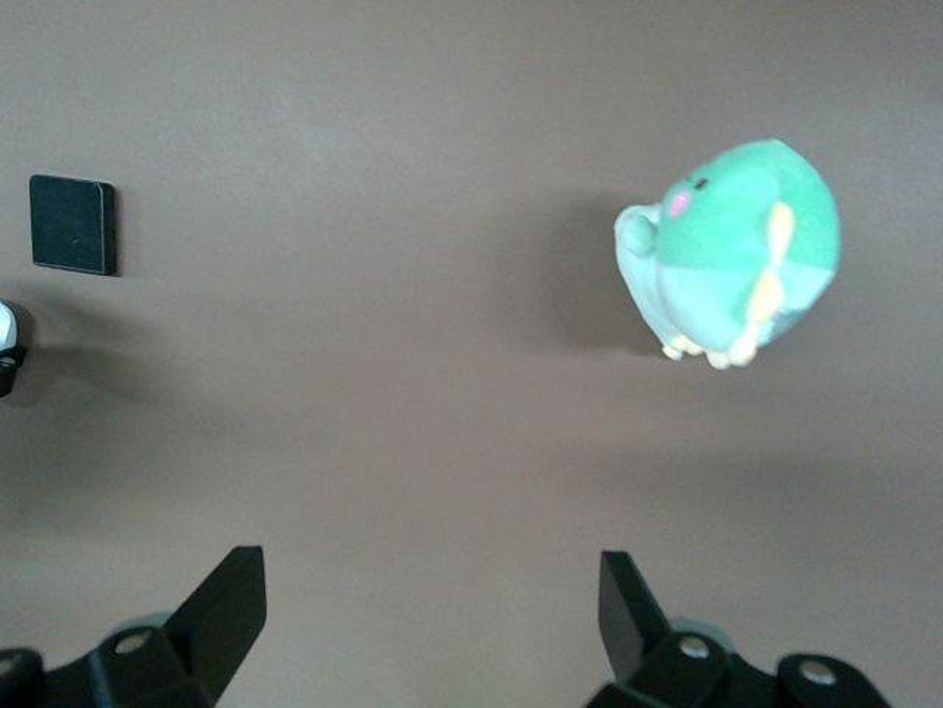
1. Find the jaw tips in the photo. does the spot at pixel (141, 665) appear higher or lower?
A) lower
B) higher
A
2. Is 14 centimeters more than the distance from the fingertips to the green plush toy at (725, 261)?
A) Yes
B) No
B
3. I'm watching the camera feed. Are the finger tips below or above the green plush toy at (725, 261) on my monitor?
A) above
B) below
B
